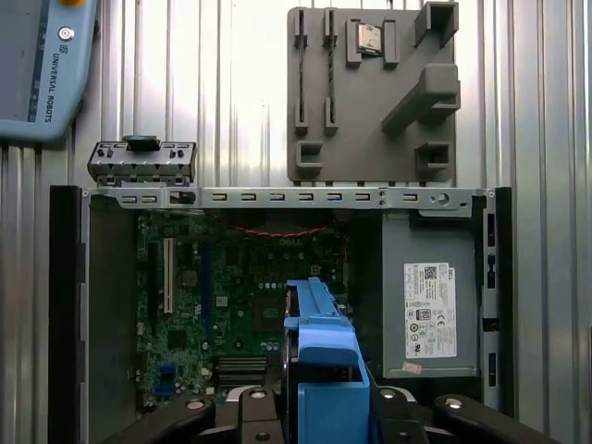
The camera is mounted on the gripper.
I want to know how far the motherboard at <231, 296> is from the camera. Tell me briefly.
Maybe 17.1 inches.
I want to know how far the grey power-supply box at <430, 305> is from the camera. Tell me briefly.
Maybe 11.8 inches.
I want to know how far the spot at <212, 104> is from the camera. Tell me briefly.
Maybe 18.0 inches.
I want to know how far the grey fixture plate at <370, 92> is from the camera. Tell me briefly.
Maybe 18.0 inches.
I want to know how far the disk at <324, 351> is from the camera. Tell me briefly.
Maybe 4.4 inches.
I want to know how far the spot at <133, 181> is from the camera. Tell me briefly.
Maybe 12.9 inches.
